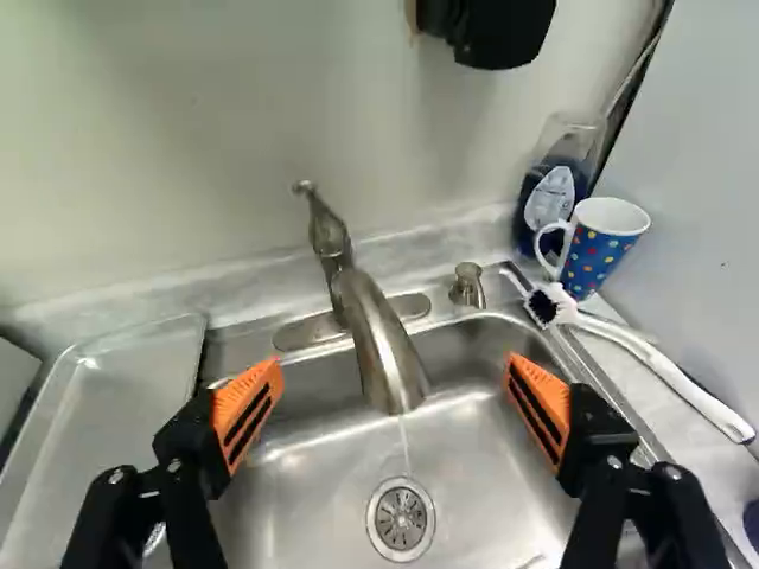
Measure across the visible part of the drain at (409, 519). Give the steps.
True size: about 11.2 cm
Opposite edges: (367, 519), (434, 519)
Size in pixels = 434 - 367 = 67 px
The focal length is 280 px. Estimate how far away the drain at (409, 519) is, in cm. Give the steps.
Depth = focal length * true size / size in pixels = 280 * 11.2 / 67 = 46.8 cm
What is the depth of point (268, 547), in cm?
44.6
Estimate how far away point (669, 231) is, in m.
0.353
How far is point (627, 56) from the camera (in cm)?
37.4
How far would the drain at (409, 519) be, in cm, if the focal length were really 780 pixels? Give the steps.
Depth = focal length * true size / size in pixels = 780 * 11.2 / 67 = 130.4 cm
